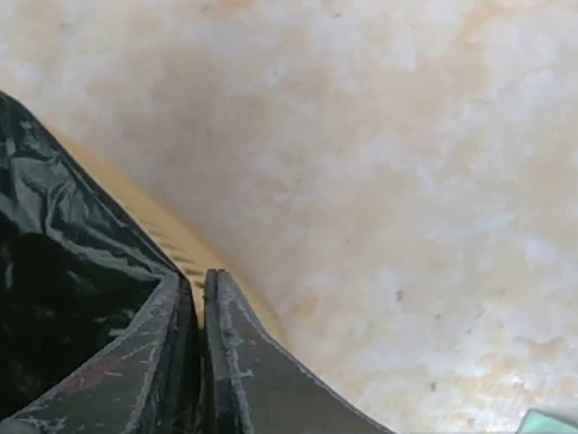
The range from the camera to point x=296, y=46 is 0.48 m.
Point x=175, y=288 lies at a distance from point x=187, y=92 of about 0.37 m.
The distance separating point x=243, y=5 and point x=296, y=46 is roughly 0.05 m.
From the camera's viewpoint, the farther of point x=175, y=288 and point x=289, y=256 is point x=289, y=256.
Seen from the camera, point x=317, y=201 lies at a depth of 0.47 m.
